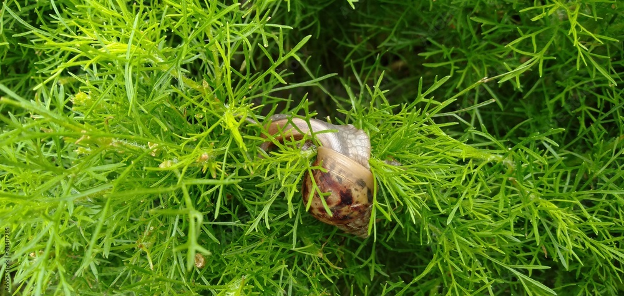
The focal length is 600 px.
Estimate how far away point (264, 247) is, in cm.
22.3
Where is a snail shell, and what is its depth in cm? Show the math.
Position in the image: (337, 174)
Endpoints: (297, 118), (367, 235)
Span in pixels = sqrt((367 - 297)^2 + (235 - 118)^2) = 136 px
Real span: about 4.8 cm
Depth = focal length * real span / span in pixels = 600 * 4.8 / 136 = 21.2 cm
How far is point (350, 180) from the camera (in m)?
0.21
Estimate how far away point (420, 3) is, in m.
0.26
